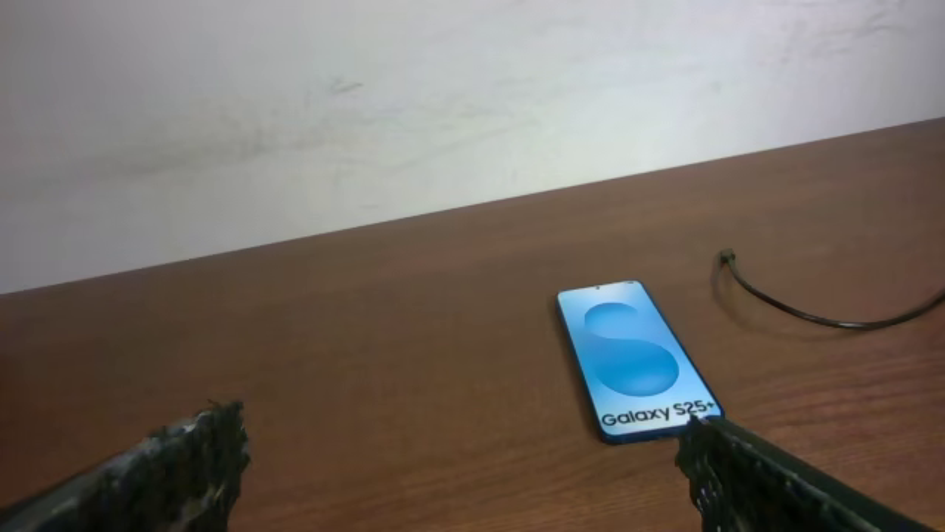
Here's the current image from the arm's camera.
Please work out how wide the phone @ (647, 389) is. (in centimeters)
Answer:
Probably around 7.5 centimeters.
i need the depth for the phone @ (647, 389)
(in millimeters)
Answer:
The phone @ (647, 389) sits about 310 millimeters away.
